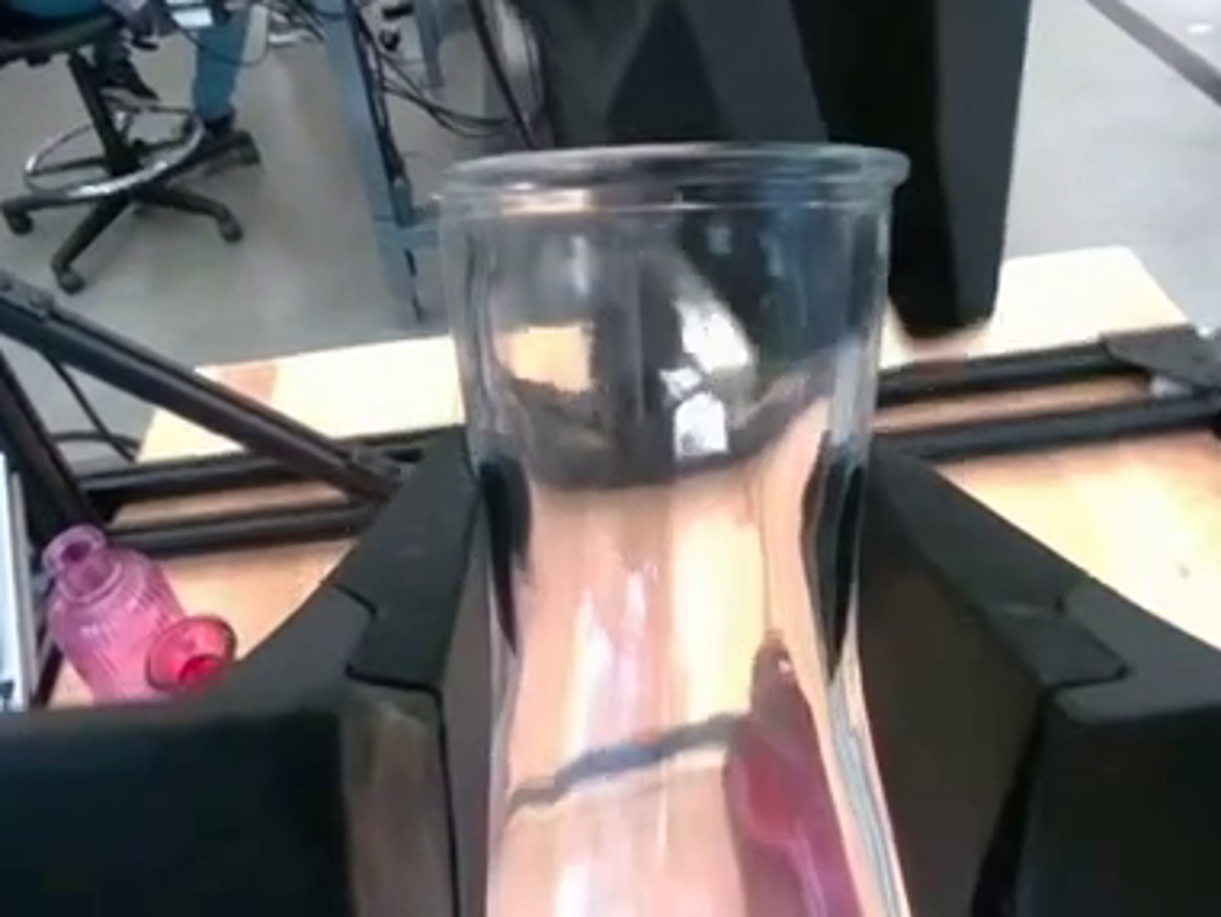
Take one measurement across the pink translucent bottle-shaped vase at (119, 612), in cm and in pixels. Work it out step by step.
Real size: about 6.5 cm
Edges: (49, 616), (180, 609)
Size in the image = sqrt((180 - 49)^2 + (616 - 609)^2) = 131 px
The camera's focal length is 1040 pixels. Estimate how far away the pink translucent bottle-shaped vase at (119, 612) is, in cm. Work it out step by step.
Depth = focal length * real size / size in the image = 1040 * 6.5 / 131 = 51.6 cm
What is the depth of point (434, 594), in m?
0.07
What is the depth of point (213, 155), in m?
2.74
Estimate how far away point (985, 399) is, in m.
0.69
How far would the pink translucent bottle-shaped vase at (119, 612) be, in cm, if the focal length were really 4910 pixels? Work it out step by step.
Depth = focal length * real size / size in the image = 4910 * 6.5 / 131 = 243.6 cm
